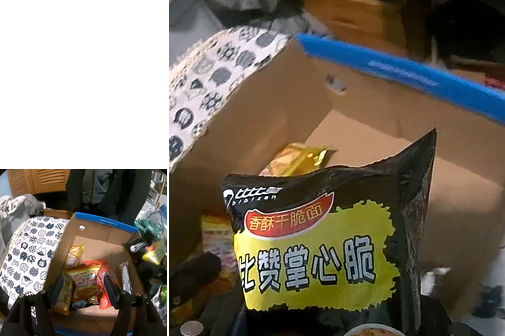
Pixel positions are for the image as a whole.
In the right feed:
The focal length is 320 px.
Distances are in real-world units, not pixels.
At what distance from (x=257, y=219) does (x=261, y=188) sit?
1.4 centimetres

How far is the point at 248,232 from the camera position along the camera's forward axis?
101 mm

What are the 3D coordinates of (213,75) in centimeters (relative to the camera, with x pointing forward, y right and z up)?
(46.5, -19.5, 15.1)

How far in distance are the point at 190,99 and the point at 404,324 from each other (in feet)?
1.556

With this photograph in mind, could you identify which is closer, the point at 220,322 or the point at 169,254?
the point at 220,322

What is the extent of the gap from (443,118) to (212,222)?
0.656 feet

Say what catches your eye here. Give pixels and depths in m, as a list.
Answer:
- box (420, 75): 0.221 m

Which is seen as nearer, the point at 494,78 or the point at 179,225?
the point at 179,225

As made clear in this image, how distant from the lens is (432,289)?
0.236m

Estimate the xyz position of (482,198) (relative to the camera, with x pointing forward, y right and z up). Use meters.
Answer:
(0.267, 0.134, -0.026)

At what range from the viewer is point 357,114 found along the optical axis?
0.334 metres

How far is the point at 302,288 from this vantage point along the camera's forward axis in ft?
0.289

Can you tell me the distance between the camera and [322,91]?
0.337 metres

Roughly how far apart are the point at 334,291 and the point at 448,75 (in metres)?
0.174

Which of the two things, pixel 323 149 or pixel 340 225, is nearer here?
pixel 340 225

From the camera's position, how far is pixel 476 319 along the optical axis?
212mm

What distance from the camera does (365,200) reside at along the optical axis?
0.097 m

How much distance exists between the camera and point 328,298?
85mm
